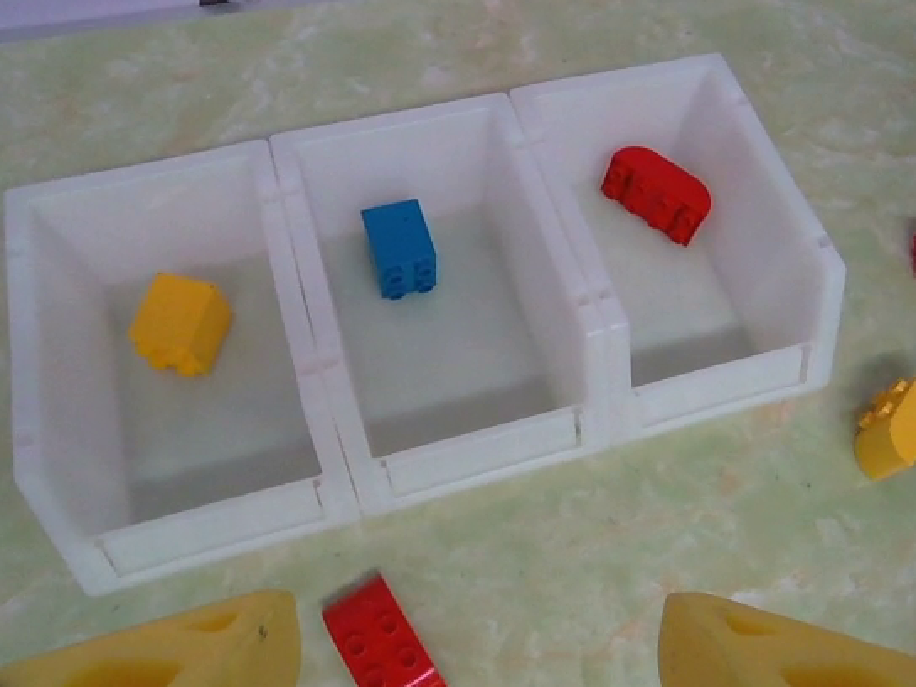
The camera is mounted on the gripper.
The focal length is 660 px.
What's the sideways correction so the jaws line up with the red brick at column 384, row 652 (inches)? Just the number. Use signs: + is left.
1.6

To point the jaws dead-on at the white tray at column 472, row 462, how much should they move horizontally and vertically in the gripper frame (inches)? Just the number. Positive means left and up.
(0.2, -4.3)

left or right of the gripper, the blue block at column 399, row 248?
left

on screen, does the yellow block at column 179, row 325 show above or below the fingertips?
Above

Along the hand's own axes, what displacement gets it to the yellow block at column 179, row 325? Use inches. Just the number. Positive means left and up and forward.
(5.9, -2.5, 8.9)

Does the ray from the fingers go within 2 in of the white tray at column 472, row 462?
No

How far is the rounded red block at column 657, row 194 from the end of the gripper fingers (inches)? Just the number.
12.9

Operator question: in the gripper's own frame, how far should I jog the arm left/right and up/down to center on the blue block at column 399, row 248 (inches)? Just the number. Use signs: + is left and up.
(1.7, -1.5)

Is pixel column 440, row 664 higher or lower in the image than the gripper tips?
Lower

